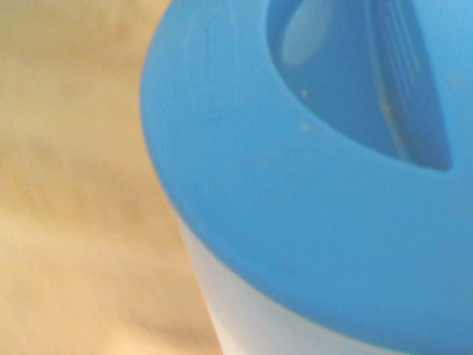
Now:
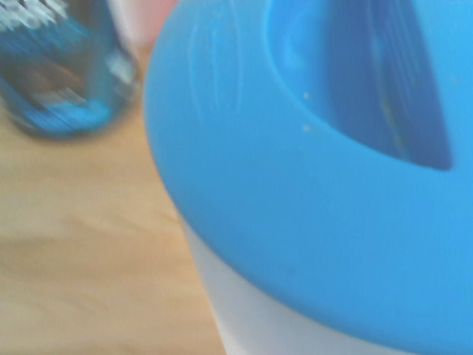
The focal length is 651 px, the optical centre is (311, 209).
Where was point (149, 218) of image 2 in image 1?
[129, 15]
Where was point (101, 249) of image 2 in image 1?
[62, 41]
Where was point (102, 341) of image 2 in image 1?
[40, 158]
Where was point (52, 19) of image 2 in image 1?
out of view
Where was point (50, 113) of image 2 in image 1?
out of view
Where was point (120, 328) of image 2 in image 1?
[64, 148]
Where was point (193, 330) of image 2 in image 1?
[151, 173]
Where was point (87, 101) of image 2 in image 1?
out of view
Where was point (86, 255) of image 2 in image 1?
[42, 43]
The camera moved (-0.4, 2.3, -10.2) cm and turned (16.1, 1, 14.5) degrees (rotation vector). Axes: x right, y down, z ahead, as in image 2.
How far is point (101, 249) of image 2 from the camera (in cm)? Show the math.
In image 1: (62, 41)
Lens distortion: small
Without the rotation = (62, 41) rotated by (-16.1, -1, -14.5) degrees = (43, 293)
Shift in x = 43 - 101 = -58 px
Pixels from centre = 43 - 311 = -268 px
Depth = (focal length * move right - pixels from centre * move ahead) / shift = (651 * (-0.4) - (-268) * (-10.2)) / (-58) = (-260.4 - 2733.6) / (-58) = -2994 / (-58) = 51.6 cm
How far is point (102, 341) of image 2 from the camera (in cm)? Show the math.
In image 1: (40, 158)
Lens distortion: small
Without the rotation = (40, 158) rotated by (-16.1, -1, -14.5) degrees = (37, 416)
Shift in y = 416 - 341 = 75 px
Pixels from centre = 416 - 209 = 207 px
Depth = (focal length * move down - pixels from centre * move ahead) / shift = (651 * 2.3 - 207 * (-10.2)) / 75 = (1497.3 - (-2111.4)) / 75 = 3608.7 / 75 = 48.1 cm
